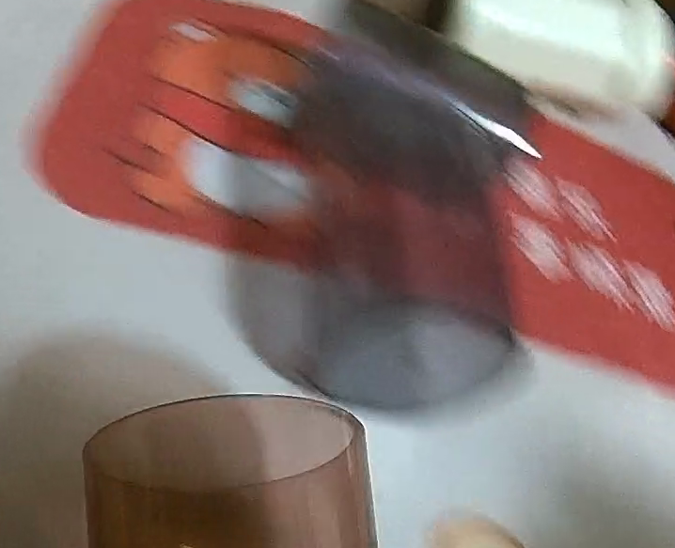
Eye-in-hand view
Operator: How far is the point at 145,133 located from the translucent grey cup at 388,238 in centimeters? Roughly is fine.
Robot: 12 cm
Operator: What's the difference between how far the point at 144,124 is and how far the point at 328,309 is from the camera in centimeters? Roughly is fine.
Robot: 6 cm
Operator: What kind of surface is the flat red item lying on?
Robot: It is lying on a plain white or pale grey surface.
Operator: distance from camera to the point at 43,320 in centimeters? Roughly is fine.
Robot: 20 cm
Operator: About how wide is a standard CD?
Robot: About 12 centimetres
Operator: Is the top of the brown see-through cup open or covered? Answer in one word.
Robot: Open
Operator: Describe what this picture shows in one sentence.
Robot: A blurry view of a see-through grey cup above a white surface, with a brown see-through cup at the bottom and a flat red item with orange and white markings behind.
